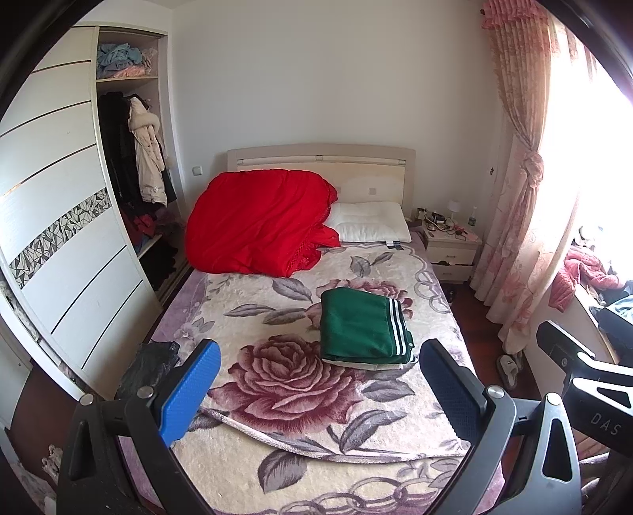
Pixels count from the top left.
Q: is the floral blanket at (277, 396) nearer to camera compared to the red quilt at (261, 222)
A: yes
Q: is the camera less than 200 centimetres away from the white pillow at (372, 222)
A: yes
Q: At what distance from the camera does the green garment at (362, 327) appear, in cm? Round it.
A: Its depth is about 76 centimetres.
